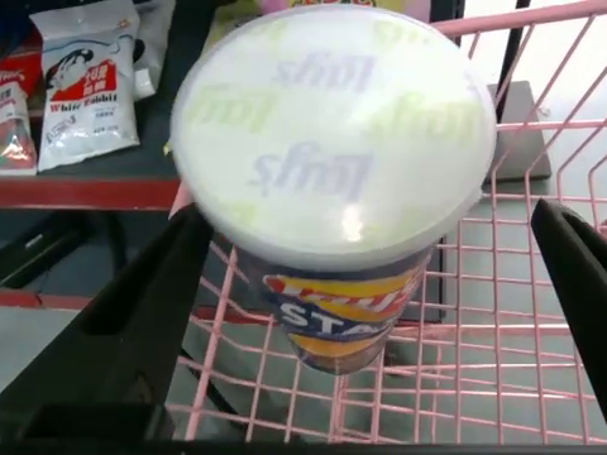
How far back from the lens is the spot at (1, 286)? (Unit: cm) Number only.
96.5
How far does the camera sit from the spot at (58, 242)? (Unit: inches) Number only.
37.9
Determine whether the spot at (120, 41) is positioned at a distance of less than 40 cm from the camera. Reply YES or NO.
NO
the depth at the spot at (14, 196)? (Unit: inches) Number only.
22.7
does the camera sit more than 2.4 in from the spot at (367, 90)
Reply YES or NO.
YES
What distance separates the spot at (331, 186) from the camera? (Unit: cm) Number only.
8.0
